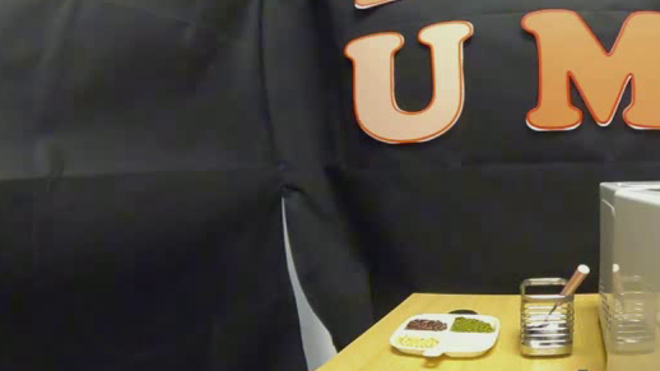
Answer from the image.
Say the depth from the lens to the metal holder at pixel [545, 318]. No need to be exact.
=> approximately 49 cm
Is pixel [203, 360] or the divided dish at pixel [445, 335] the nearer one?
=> the divided dish at pixel [445, 335]
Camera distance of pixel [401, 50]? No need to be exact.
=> approximately 91 cm
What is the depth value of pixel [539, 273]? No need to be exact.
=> approximately 81 cm
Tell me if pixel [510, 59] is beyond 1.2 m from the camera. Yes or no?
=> no
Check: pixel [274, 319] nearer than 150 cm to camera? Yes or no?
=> yes
